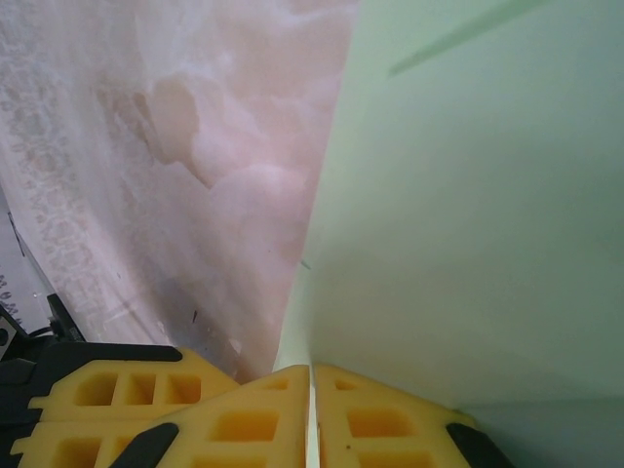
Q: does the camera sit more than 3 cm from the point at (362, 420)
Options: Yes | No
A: Yes
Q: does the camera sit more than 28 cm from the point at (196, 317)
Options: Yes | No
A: No
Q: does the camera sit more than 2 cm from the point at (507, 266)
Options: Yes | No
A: Yes
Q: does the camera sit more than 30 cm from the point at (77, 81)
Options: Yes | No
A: No
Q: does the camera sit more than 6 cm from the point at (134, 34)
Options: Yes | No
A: Yes
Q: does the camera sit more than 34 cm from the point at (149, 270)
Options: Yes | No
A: No
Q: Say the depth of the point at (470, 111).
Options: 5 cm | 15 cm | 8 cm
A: 5 cm
